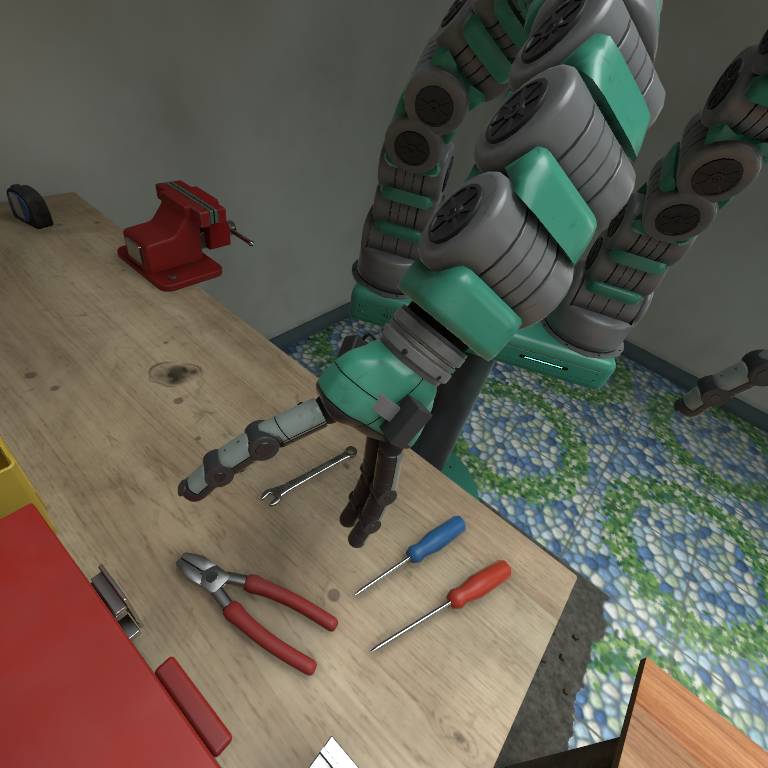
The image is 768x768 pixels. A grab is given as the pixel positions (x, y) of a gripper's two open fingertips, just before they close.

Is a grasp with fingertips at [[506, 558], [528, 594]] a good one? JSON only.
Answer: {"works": false, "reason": "misses"}

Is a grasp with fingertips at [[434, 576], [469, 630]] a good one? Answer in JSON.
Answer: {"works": true}

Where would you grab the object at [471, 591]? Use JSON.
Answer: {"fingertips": [[445, 581], [464, 621]]}

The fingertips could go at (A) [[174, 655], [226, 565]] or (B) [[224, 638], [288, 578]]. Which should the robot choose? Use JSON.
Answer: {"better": "B", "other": "off_balance"}

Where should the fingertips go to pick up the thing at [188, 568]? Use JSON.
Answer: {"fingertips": [[226, 640], [271, 573]]}

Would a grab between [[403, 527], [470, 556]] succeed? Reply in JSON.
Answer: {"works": true}

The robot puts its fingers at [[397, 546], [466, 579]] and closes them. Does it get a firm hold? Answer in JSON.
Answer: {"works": false, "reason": "blocked"}

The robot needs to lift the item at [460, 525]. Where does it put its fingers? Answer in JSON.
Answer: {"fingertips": [[400, 544], [422, 574]]}

